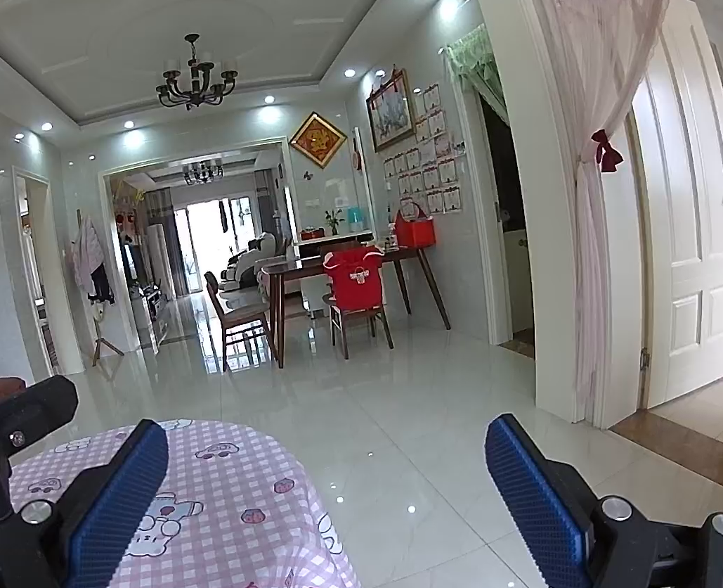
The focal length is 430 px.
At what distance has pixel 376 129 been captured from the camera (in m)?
4.100

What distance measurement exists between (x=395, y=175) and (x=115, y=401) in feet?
10.172

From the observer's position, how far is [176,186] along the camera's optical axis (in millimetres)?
4889

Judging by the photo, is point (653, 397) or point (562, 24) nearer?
point (562, 24)

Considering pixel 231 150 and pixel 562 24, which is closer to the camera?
pixel 562 24

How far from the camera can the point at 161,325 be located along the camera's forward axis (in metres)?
4.785

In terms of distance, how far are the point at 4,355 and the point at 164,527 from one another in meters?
3.270

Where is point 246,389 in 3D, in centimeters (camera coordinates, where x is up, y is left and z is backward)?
(-64.6, 77.1, -282.5)

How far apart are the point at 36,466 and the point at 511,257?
115.50 inches

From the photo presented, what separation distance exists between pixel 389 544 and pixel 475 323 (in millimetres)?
2155

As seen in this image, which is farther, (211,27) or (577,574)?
(211,27)

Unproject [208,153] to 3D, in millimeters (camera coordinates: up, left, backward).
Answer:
(1560, 1667, -4410)

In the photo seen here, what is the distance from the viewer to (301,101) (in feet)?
15.040

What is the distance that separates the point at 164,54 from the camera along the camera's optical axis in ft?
9.337

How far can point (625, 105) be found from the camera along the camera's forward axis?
46.51 inches

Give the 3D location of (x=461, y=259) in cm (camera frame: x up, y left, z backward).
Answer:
(25.3, -74.6, -316.3)

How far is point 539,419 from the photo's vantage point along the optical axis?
6.002ft

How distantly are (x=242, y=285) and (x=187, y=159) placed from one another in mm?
1618

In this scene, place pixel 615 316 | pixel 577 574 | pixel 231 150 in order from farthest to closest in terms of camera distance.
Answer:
pixel 231 150
pixel 615 316
pixel 577 574

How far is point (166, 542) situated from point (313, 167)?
15.466ft

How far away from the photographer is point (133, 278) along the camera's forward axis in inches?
178.96

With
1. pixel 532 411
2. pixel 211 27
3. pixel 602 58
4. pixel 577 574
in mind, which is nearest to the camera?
pixel 577 574

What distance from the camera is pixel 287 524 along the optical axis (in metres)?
0.422
